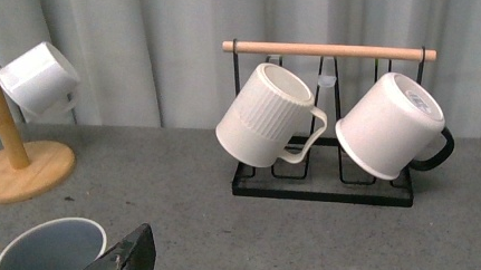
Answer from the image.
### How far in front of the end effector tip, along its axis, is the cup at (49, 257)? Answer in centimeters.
Approximately 19.8cm

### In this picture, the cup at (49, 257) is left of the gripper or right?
Left

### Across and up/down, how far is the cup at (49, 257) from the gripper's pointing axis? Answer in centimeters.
21.6cm to the left; 20.9cm down

